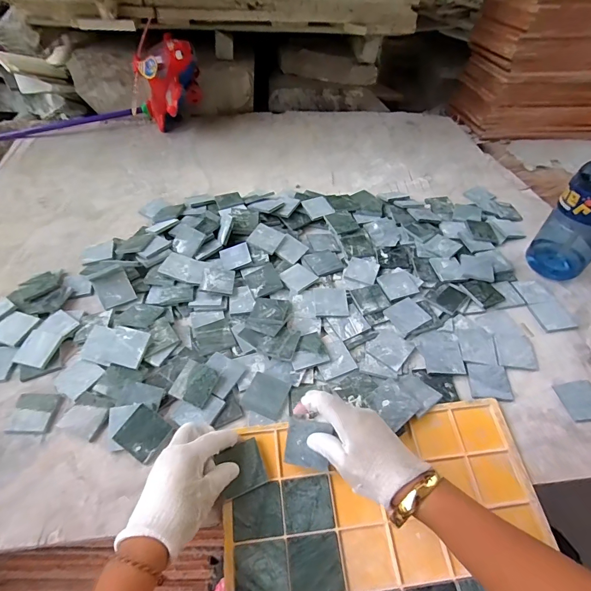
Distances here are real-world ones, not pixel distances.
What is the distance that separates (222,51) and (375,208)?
592 millimetres

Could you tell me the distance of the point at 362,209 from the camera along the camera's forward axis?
26.55 inches

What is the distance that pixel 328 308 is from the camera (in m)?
0.531

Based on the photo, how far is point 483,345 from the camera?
0.496 meters

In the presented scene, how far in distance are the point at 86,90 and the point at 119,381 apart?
0.798 metres

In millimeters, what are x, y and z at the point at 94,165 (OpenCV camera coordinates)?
(-440, -284, 804)

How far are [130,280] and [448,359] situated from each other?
0.481 m

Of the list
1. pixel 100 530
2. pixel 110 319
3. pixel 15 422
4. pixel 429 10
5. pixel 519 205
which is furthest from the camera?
pixel 429 10

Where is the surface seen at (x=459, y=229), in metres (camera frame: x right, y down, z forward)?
(0.285, -0.114, 0.638)

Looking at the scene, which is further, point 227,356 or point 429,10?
point 429,10

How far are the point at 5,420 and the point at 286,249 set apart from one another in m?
0.439

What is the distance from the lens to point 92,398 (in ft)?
1.514

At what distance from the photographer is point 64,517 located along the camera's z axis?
1.266ft

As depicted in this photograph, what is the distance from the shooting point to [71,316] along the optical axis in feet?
1.756

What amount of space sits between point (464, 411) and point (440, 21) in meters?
1.169

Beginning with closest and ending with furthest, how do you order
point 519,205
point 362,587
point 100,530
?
point 362,587, point 100,530, point 519,205

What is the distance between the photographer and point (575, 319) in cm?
53.5

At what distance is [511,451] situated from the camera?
1.359ft

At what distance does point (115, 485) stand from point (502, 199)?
2.615 feet

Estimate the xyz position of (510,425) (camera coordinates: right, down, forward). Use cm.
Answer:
(25.6, 15.4, 43.7)

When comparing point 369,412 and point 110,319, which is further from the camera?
point 110,319

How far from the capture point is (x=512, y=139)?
93.6 cm

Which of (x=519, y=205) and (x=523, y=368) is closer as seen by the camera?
(x=523, y=368)
